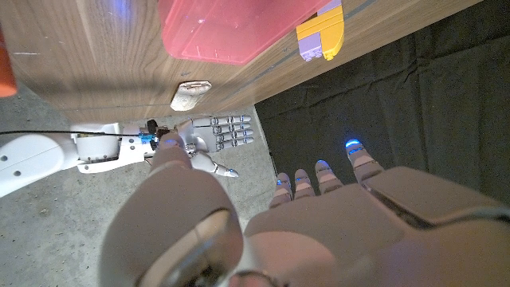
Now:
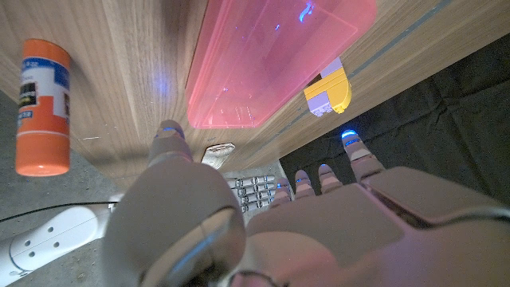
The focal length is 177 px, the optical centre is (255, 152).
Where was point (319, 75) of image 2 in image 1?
[317, 11]
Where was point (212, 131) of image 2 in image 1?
[187, 63]
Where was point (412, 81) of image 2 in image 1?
[397, 35]
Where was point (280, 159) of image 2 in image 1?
[256, 105]
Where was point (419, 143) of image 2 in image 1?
[385, 99]
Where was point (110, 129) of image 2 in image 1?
[53, 44]
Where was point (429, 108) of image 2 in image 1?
[402, 66]
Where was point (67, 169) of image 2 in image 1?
[14, 91]
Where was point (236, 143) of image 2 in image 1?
[213, 82]
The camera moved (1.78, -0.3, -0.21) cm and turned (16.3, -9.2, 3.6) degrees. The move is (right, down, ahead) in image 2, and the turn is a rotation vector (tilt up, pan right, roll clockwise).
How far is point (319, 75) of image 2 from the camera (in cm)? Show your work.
Same point in image 1: (317, 11)
Lens distortion: small, but non-square pixels can throw off triangulation
Depth by eye ≈ 28.5 cm
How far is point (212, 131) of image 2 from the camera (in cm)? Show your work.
Same point in image 1: (187, 63)
Lens distortion: small, but non-square pixels can throw off triangulation
Depth by eye ≈ 41.2 cm
